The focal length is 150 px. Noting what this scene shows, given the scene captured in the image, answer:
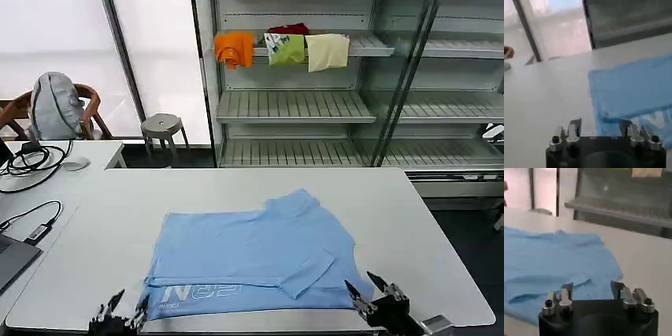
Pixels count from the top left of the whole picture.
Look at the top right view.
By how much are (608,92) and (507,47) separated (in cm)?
148.5

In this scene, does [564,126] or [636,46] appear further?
[636,46]

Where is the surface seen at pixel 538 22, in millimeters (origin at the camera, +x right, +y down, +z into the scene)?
(-556, -689, 1694)

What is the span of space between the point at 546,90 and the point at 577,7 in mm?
1392

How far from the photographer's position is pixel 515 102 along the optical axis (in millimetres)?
454

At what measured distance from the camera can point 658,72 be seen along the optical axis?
1.380 feet

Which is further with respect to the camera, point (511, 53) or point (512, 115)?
point (511, 53)

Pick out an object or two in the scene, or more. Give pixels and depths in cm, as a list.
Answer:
- shirt [664, 92]: 34.3 cm

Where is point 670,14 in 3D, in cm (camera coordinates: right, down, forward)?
(72.3, -60.6, 129.2)

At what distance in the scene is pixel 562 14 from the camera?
164.3cm

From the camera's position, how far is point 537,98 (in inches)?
17.60

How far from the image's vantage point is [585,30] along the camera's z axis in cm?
171.3

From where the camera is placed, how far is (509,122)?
37.6 cm

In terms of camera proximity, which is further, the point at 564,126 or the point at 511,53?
the point at 511,53

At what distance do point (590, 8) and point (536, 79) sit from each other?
1.136m

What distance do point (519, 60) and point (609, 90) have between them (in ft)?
2.145

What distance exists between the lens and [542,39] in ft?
5.872

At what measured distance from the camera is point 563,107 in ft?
1.247
